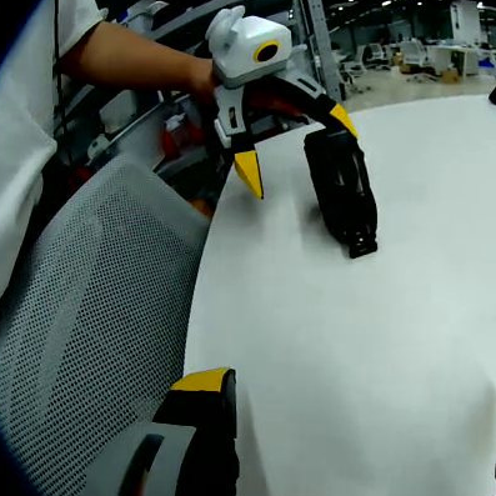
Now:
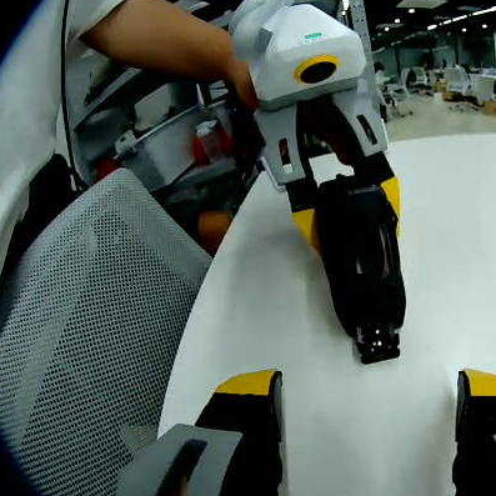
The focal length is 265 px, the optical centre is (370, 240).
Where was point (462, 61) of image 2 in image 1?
[419, 34]
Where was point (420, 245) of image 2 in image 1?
[386, 185]
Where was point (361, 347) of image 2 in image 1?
[351, 253]
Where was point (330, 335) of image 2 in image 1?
[325, 252]
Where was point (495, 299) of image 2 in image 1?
[449, 213]
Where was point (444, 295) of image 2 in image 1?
[409, 214]
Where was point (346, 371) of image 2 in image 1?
[342, 273]
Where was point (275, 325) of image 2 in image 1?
[279, 255]
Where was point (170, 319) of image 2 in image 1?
[181, 278]
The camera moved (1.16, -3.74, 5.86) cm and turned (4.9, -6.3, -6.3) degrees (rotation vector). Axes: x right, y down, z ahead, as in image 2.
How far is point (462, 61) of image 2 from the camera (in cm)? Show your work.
Match in image 1: (419, 34)
Lens distortion: too large to triangulate
Depth ≈ 443.2 cm
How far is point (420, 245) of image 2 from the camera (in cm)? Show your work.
Match in image 1: (386, 185)
Lens distortion: small
Corrected for the turn = (386, 185) rotated by (-4.9, 6.3, 6.3) degrees = (420, 211)
Shift in y = 211 - 245 = -34 px
Pixels from centre = 211 - 240 = -29 px
Depth = (focal length × move down - pixels from centre × move ahead) / shift = (265 × (-3.74) - (-29) × 5.86) / (-34) = (-991.1 - (-169.94)) / (-34) = -821.16 / (-34) = 24.2 cm
